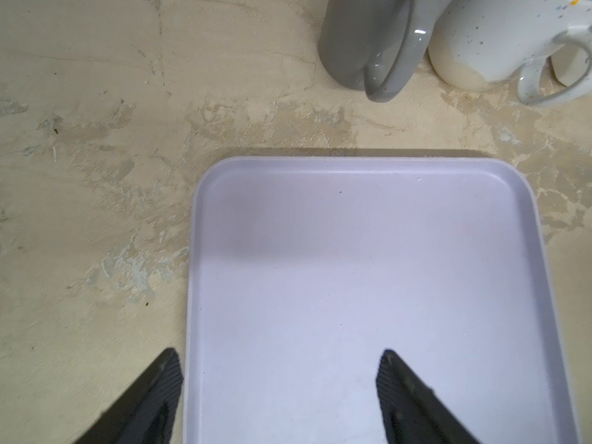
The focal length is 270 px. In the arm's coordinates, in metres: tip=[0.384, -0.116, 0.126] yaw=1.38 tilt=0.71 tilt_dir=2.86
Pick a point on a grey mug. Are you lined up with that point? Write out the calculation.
Grey mug: at (382, 15)
Where the gripper would land, going straight down: (268, 324)
Gap right in the picture ≈ 0.067 m
Gap up in the picture ≈ 0.177 m
Picture right, in the arm's axes = (cos(yaw), sin(yaw)) = (cos(1.38), sin(1.38)) = (0.190, 0.982)
Picture up, in the arm's axes = (-sin(yaw), cos(yaw)) = (-0.982, 0.190)
Move = gap right · picture right + gap up · picture up = 0.067 · (0.190, 0.982) + 0.177 · (-0.982, 0.190) = (-0.161, 0.099) m
Target = tip + move = (0.384, -0.116) + (-0.161, 0.099) = (0.223, -0.017) m
Distance to move = √((-0.161)² + 0.099²) = 0.189 m
Lined up (within 0.02 m)? 0.189 ≥ 0.02, so no
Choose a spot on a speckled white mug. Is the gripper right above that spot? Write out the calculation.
Speckled white mug: at (508, 21)
Where the gripper would land, going straight down: (268, 324)
Gap right in the picture ≈ 0.153 m
Gap up in the picture ≈ 0.179 m
Picture right, in the arm's axes = (cos(yaw), sin(yaw)) = (cos(1.38), sin(1.38)) = (0.190, 0.982)
Picture up, in the arm's axes = (-sin(yaw), cos(yaw)) = (-0.982, 0.190)
Move = gap right · picture right + gap up · picture up = 0.153 · (0.190, 0.982) + 0.179 · (-0.982, 0.190) = (-0.147, 0.184) m
Target = tip + move = (0.384, -0.116) + (-0.147, 0.184) = (0.237, 0.068) m
Distance to move = √((-0.147)² + 0.184²) = 0.236 m
Lined up (within 0.02 m)? 0.236 ≥ 0.02, so no
